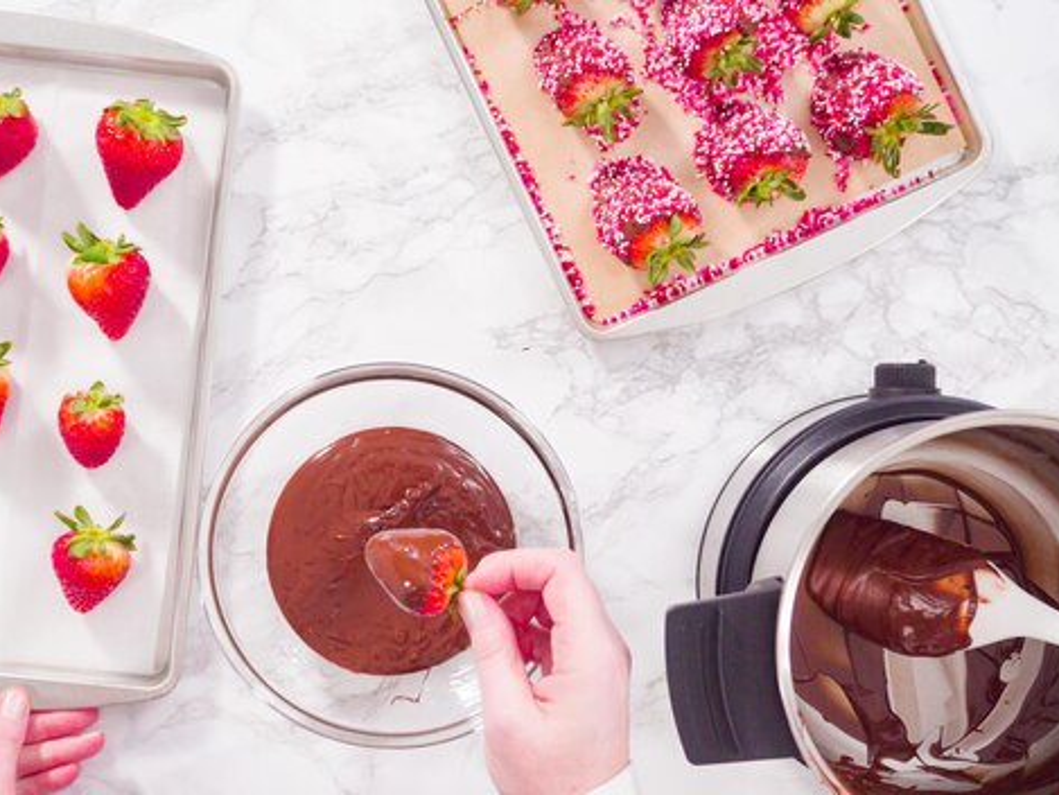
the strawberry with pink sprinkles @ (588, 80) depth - 101 centimetres
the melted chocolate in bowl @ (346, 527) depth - 98 centimetres
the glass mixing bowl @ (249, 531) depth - 100 centimetres
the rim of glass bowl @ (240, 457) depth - 99 centimetres
